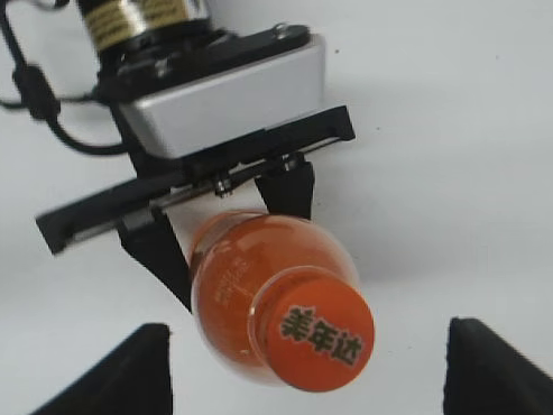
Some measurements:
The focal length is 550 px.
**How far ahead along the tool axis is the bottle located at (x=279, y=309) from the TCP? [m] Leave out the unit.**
0.019

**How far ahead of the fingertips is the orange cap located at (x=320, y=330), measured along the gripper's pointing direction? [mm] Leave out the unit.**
18

